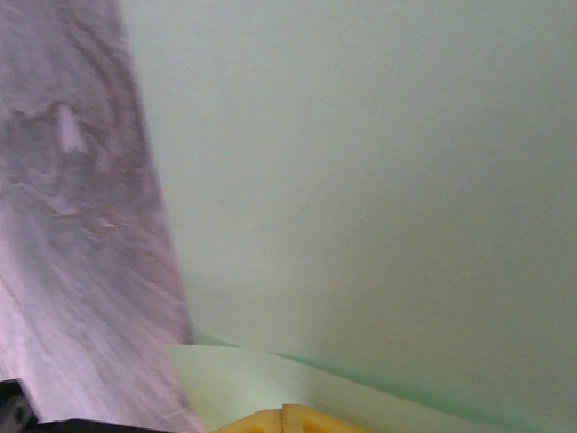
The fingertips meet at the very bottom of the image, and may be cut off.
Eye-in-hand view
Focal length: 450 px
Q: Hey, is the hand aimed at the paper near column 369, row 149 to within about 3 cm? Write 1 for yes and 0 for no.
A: 0
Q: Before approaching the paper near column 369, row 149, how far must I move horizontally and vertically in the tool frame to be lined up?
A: right 1 cm / up 6 cm
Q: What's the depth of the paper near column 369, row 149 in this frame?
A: 8 cm
